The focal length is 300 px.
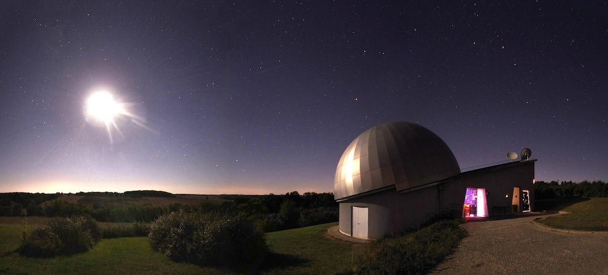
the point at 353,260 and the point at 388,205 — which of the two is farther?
the point at 388,205

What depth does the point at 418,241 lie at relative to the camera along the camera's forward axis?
1162 cm

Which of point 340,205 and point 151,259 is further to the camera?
point 340,205

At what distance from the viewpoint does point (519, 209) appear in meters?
19.3

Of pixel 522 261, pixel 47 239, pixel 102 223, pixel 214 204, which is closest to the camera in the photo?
pixel 522 261

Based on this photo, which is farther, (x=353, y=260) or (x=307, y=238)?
(x=307, y=238)

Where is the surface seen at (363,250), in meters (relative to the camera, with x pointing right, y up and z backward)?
(2.70, -5.10, -13.31)

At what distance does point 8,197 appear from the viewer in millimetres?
18023

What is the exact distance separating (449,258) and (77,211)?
75.8 feet

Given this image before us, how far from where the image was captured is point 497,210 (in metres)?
18.2

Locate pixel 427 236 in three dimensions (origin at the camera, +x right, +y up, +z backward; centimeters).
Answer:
(503, -405, -1199)

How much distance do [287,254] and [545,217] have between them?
11.9 metres

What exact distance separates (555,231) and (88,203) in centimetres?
3110

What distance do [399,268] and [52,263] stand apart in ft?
38.2

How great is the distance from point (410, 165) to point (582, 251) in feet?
29.5

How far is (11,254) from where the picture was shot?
36.0ft

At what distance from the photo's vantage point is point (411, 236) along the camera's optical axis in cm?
1314

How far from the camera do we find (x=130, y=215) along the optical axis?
84.9 ft

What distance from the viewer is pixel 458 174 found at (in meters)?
17.6

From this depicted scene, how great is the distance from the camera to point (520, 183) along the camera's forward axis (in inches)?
759

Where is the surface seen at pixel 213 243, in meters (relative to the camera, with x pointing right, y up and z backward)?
(-3.45, -4.11, -11.59)

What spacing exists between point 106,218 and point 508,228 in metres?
28.6

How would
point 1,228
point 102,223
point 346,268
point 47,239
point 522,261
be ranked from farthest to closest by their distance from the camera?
point 102,223 → point 1,228 → point 47,239 → point 346,268 → point 522,261
